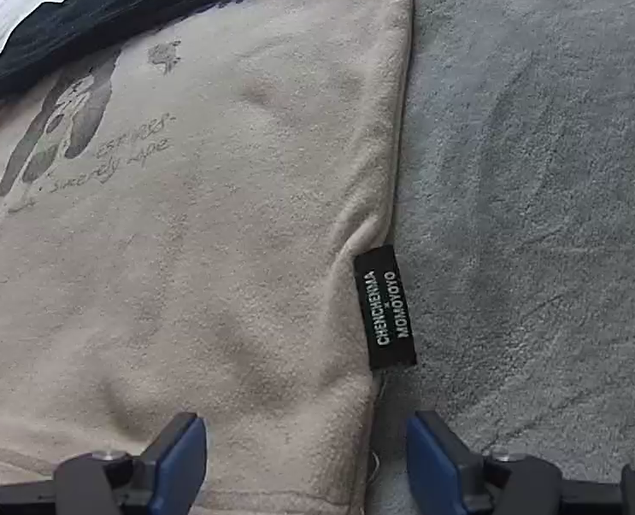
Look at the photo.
1. What's the distance to the point at column 205, row 282 from the camera position, in centimetres?
22.1 cm
2. Report the depth value at the point at column 426, row 338. Answer in centimetres.
16.9 cm
3. The point at column 302, row 223 is how far from the camera, in centimetres?
21.4 cm
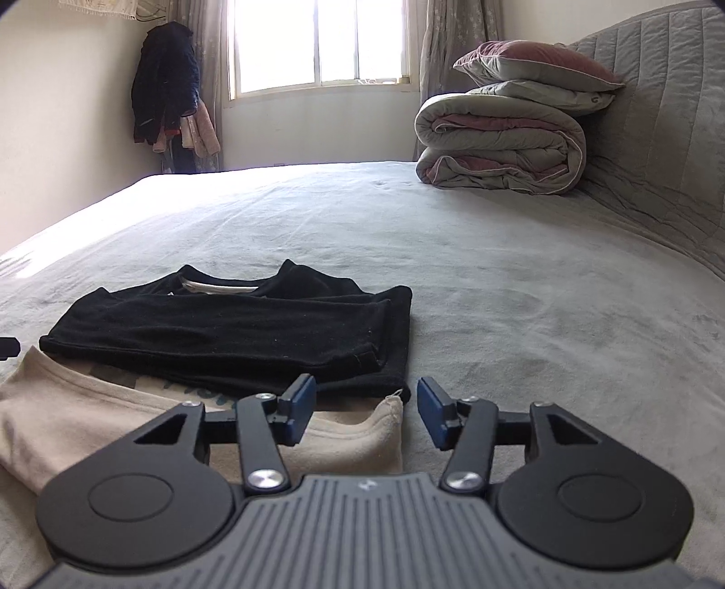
4. What's the distance to the point at column 303, row 219 from the camera position, in centimetres?
62.1 cm
5. Report the depth value at the point at column 458, row 145. Answer in centimetres.
82.4 cm
6. The point at column 222, row 406 is how far from the camera, in centimetres?
21.2 cm
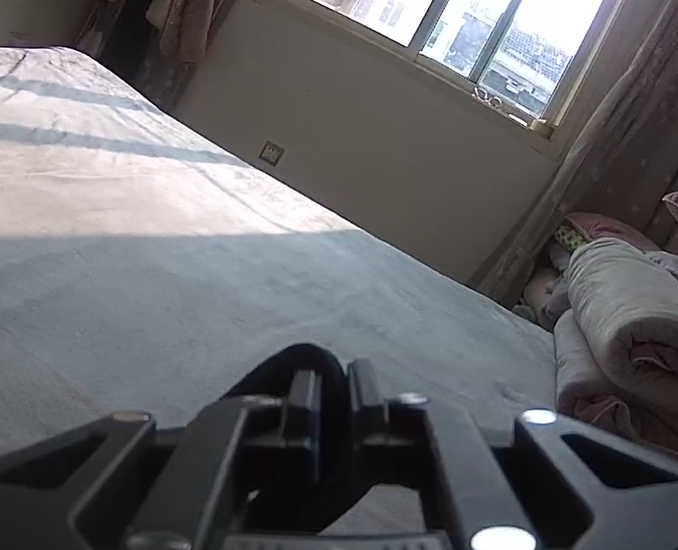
7. What's the distance to the point at column 545, row 38 from the camera position, in centimetres?
231.0 cm
8. Report the depth value at the point at column 295, row 276. Answer in centimetres.
94.2 cm
9. The point at column 651, row 35 is how far from the camera, in centimetres?
194.0 cm
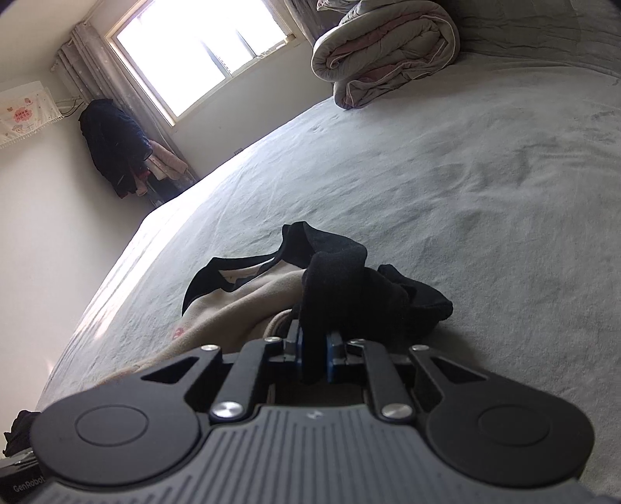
10. What's the distance to the point at column 206, row 80 from the camera position, in centimetres?
212.4 cm
11. Report the depth value at the point at column 511, row 411. Answer in centimetres.
4.7 cm
12. The point at column 268, row 125 is how far from the camera, in centimetres?
230.5 cm
